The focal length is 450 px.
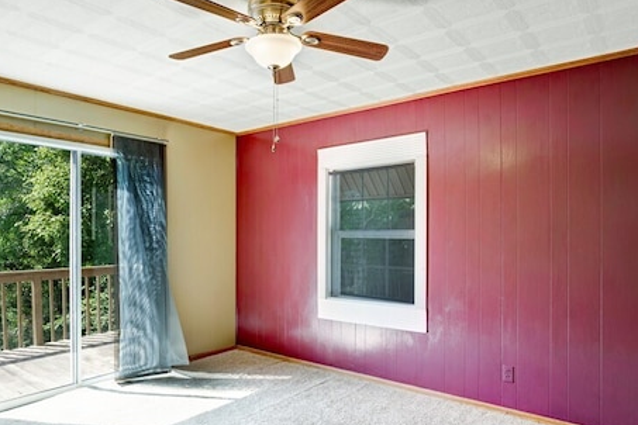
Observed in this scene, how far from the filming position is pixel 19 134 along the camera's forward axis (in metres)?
3.32

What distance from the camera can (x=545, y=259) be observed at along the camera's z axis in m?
3.15

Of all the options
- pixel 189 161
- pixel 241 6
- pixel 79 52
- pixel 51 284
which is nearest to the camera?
pixel 241 6

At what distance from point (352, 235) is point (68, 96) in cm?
267

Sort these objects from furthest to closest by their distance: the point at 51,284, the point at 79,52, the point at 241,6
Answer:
the point at 51,284 > the point at 79,52 > the point at 241,6

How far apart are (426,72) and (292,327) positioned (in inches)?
106

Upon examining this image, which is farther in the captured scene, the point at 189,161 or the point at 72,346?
the point at 189,161

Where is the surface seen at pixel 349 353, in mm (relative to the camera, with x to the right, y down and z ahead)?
(279, 1298, 4101)

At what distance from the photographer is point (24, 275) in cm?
339

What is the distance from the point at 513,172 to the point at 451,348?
1.40 metres

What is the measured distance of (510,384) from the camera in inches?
128

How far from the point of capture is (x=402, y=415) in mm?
3163

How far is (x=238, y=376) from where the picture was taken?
13.1 ft

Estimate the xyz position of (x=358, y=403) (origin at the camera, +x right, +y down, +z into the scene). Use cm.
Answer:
(30, 145, 340)

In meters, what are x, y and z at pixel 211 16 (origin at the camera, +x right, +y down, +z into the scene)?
(-0.55, -1.00, 2.36)

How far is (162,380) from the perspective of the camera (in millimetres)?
3815

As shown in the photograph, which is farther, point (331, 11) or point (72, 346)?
point (72, 346)

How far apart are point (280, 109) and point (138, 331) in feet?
7.66

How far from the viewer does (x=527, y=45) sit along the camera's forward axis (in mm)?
2824

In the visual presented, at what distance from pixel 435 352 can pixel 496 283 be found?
74cm

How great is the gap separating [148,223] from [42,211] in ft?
2.75

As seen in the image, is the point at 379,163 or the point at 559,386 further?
the point at 379,163

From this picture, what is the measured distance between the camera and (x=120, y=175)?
3.88m
